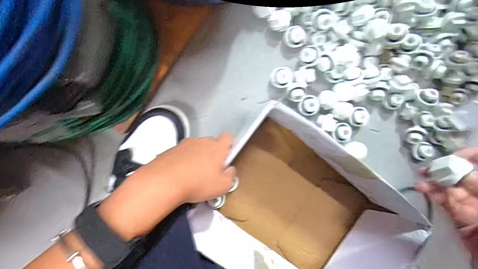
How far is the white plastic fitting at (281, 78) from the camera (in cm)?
39.5
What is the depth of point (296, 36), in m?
0.381
